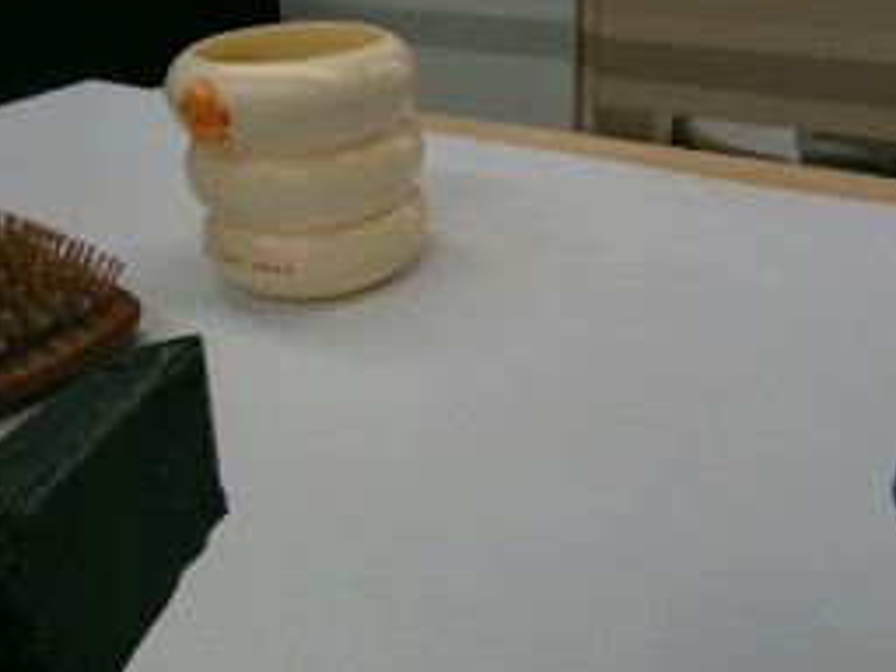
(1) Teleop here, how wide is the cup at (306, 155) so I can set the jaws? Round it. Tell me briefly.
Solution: Edge to edge, the cup at (306, 155) spans 10 centimetres.
